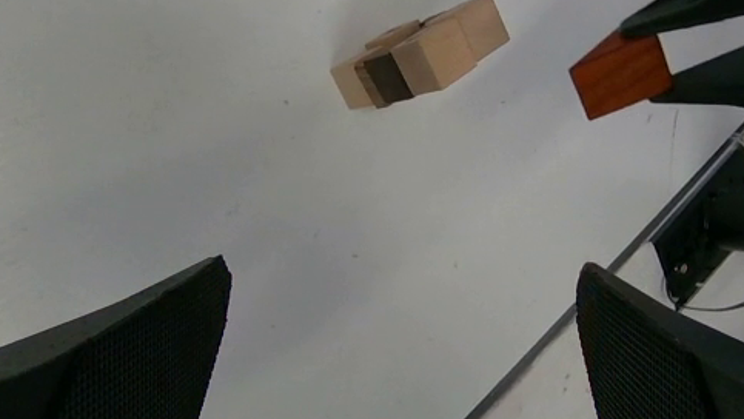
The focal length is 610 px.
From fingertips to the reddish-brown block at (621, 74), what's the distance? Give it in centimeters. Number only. 17.9
